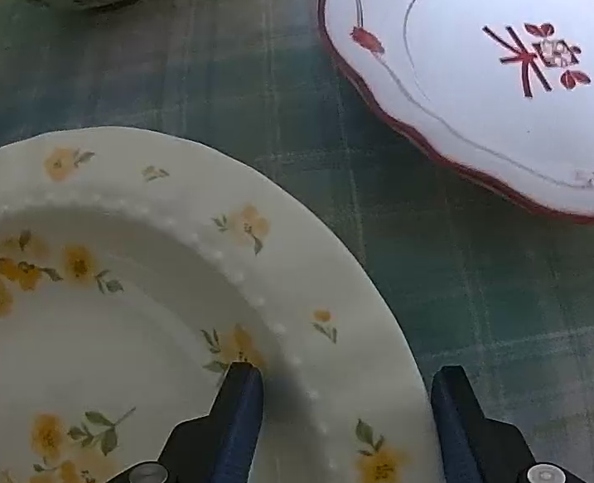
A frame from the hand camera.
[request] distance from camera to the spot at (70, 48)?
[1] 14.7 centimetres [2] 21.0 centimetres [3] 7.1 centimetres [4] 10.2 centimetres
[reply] [2] 21.0 centimetres
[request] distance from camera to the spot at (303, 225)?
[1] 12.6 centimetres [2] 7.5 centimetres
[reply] [1] 12.6 centimetres
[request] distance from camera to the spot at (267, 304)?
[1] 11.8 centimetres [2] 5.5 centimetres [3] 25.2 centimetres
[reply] [1] 11.8 centimetres
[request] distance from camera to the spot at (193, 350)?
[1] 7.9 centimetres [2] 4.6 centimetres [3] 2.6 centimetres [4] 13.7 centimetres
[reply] [4] 13.7 centimetres
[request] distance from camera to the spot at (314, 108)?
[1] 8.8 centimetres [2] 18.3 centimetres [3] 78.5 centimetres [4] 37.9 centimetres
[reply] [2] 18.3 centimetres
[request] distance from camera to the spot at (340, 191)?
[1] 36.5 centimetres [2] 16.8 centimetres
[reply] [2] 16.8 centimetres
